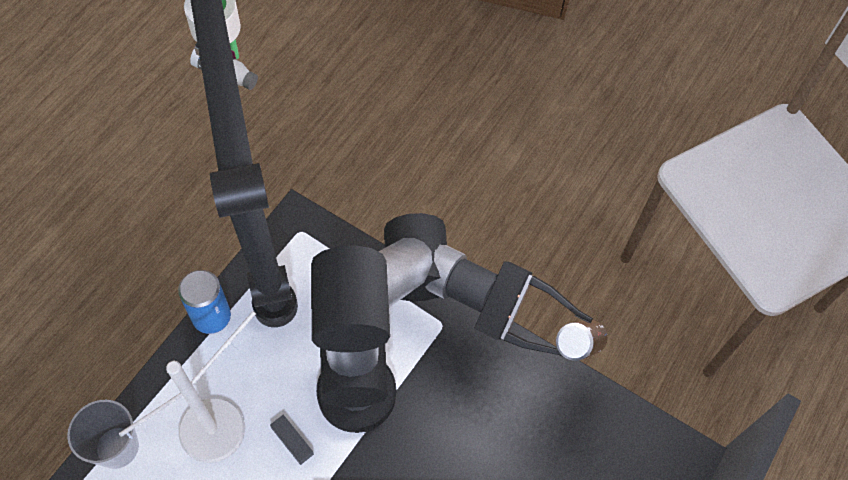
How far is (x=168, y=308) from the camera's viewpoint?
2.55 metres

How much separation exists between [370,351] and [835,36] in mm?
1374

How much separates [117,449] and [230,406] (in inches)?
8.20

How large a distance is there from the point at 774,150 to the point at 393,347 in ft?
3.88

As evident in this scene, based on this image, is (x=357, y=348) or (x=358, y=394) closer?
(x=357, y=348)

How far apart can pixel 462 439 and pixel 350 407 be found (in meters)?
0.21

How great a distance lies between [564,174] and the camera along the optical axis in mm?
2772

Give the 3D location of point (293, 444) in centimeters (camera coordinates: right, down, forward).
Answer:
(-20.7, 32.4, 151.0)

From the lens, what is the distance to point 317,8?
9.942ft

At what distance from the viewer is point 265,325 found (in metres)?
1.62

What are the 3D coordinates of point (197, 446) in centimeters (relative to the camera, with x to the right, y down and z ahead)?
(-35.9, 32.8, 151.1)

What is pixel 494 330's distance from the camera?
1.44 m

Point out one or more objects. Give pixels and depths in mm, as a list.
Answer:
- block [291,439]: 1514 mm

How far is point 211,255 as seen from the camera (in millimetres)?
2623

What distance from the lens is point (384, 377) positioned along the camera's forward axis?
141.0 centimetres

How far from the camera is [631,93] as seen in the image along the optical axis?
2.91 meters

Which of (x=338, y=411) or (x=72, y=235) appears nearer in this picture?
(x=338, y=411)

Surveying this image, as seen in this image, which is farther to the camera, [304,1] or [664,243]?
[304,1]
